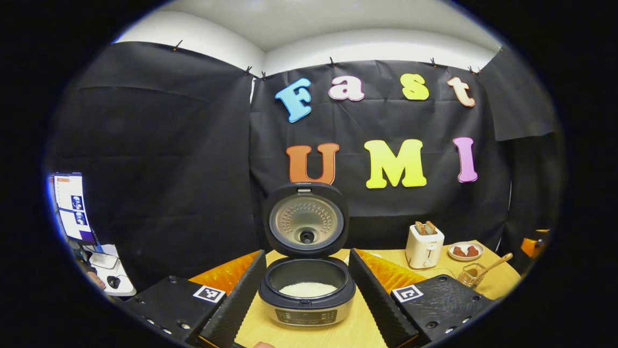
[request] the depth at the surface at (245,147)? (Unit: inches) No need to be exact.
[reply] 40 in
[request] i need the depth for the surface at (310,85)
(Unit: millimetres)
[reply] 1000 mm
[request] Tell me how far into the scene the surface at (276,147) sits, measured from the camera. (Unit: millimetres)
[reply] 1025 mm
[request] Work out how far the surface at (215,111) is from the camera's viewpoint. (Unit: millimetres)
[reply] 849 mm
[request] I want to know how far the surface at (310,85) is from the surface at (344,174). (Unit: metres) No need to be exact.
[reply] 0.70 m
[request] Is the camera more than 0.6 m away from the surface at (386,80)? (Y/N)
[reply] Y
